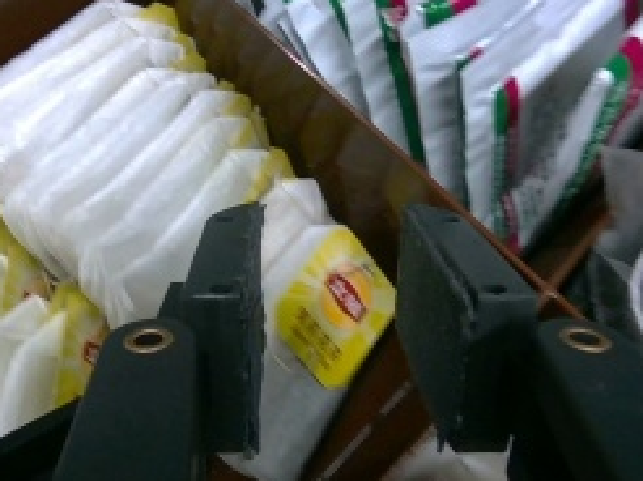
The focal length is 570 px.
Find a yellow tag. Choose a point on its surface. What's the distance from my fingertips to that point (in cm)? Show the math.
Where the fingertips would meet: at (318, 242), depth ~ 10.8 cm
Yellow tag: at (335, 304), depth ~ 13.3 cm
Ahead = object depth - fingertip depth = 13.3 - 10.8 = 2.5 cm
Right of the fingertips ~ 0.5 cm
Down from the fingertips ~ 1.3 cm
Distance = sqrt(ahead**2 + right**2 + down**2) = sqrt(2.5**2 + 0.5**2 + 1.3**2) = 2.9 cm
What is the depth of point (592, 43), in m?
0.132
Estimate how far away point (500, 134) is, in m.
0.129
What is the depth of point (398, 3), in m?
0.123
